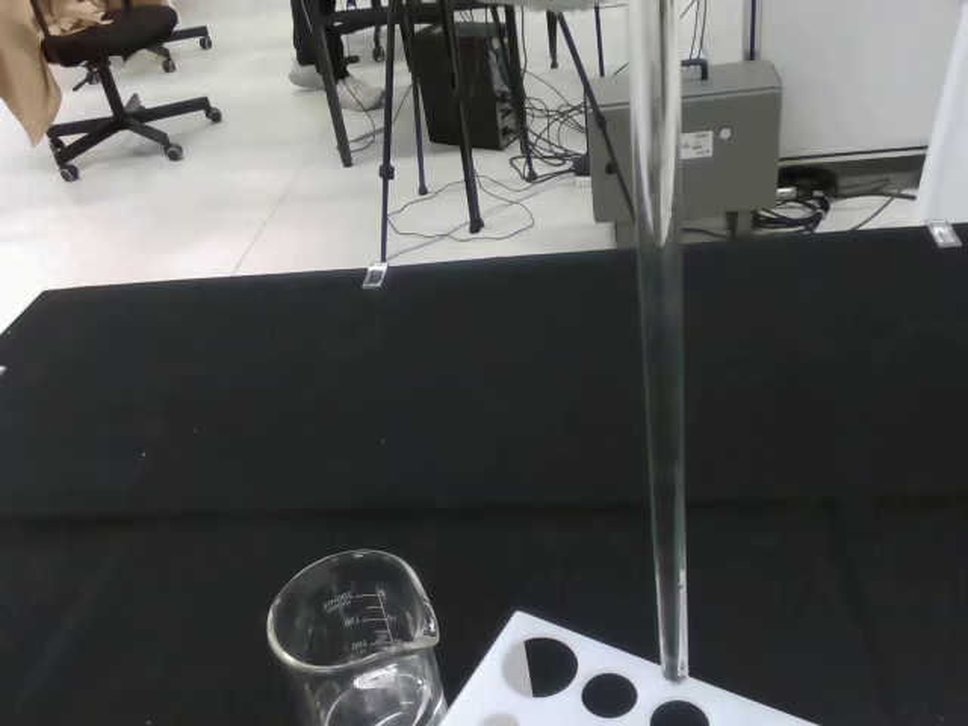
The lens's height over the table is 40 cm.
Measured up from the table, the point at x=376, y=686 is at 8 cm.
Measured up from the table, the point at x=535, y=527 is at 0 cm.
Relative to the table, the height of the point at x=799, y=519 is 0 cm.
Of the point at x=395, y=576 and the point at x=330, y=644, the point at x=330, y=644 is lower.
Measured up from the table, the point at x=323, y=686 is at 9 cm.
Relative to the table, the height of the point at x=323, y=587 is 9 cm.
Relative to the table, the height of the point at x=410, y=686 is 6 cm.
